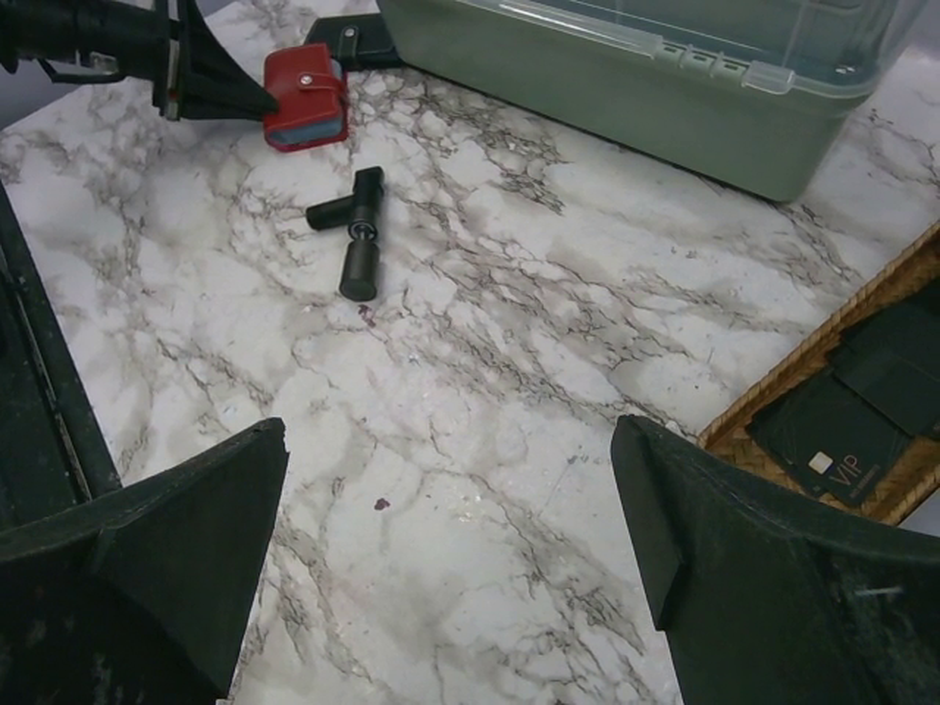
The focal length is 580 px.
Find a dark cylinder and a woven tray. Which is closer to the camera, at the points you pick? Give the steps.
Dark cylinder: pixel (360, 268), depth ≈ 42.5 cm
Woven tray: pixel (726, 426), depth ≈ 30.5 cm
Comparison: 30.5 < 42.5
Answer: woven tray
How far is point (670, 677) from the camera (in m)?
0.292
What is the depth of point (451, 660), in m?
0.312
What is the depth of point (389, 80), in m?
0.574
